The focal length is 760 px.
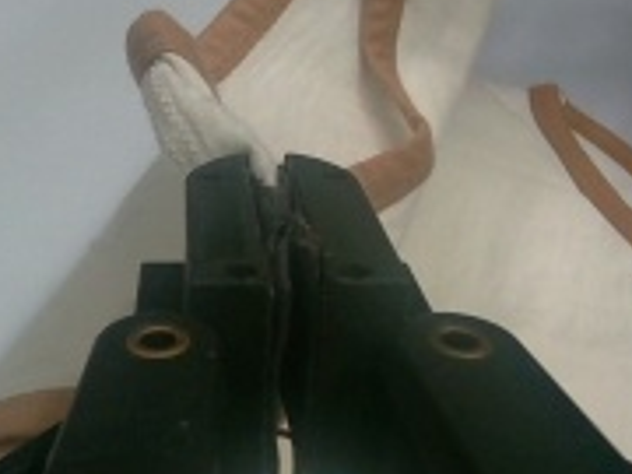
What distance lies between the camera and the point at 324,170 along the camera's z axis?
0.373 feet

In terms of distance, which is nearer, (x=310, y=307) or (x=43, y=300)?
(x=310, y=307)

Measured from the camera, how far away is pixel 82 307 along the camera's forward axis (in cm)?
25.6

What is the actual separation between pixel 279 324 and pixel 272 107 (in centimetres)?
9.0

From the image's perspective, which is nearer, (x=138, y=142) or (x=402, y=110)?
(x=402, y=110)

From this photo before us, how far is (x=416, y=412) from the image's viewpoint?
7.0 cm

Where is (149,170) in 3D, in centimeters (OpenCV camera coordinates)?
(-6.6, -2.6, 29.5)

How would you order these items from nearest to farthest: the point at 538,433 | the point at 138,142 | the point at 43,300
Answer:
1. the point at 538,433
2. the point at 43,300
3. the point at 138,142

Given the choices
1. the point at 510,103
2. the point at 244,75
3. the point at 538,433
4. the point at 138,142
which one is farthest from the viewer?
the point at 510,103

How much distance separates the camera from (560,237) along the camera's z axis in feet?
0.97

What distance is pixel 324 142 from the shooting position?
0.563ft

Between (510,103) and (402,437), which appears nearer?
(402,437)

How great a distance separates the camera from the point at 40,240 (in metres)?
0.27

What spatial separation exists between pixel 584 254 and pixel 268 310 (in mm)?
231

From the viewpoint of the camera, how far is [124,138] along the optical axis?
0.995ft

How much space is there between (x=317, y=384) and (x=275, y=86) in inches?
4.00

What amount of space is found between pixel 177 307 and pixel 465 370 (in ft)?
0.10

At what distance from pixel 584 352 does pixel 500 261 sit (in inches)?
1.58

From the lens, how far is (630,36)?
0.37 metres

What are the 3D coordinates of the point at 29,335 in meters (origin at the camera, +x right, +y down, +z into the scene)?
(-0.097, 0.033, 0.248)

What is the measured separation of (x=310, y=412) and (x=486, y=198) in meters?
0.23

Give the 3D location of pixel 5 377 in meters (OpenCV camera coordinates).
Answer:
(-0.101, 0.046, 0.238)

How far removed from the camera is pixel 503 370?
73mm
